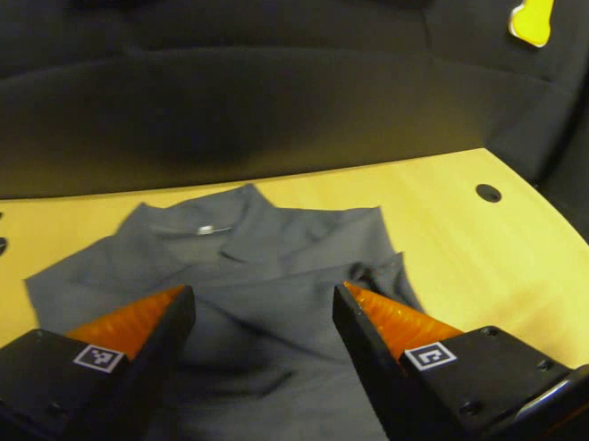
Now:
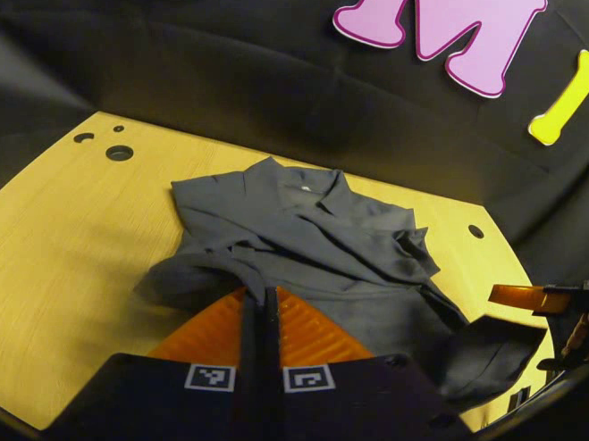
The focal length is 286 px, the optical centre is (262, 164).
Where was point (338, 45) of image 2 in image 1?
[104, 14]
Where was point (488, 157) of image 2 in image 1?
[469, 88]
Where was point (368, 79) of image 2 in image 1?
[187, 40]
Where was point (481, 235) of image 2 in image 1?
[496, 195]
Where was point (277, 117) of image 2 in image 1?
[113, 149]
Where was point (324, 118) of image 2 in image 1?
[171, 126]
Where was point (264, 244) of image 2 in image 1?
hidden
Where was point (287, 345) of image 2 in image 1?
on the gripper
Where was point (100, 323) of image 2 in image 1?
out of view
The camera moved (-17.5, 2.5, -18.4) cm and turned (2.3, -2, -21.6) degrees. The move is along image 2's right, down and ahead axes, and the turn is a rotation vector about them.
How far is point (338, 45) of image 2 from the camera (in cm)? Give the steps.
Match in image 1: (104, 14)
Lens distortion: too large to triangulate
Depth ~ 37.4 cm
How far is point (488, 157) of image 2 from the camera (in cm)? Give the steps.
Match in image 1: (469, 88)
Lens distortion: too large to triangulate
Depth ~ 48.0 cm
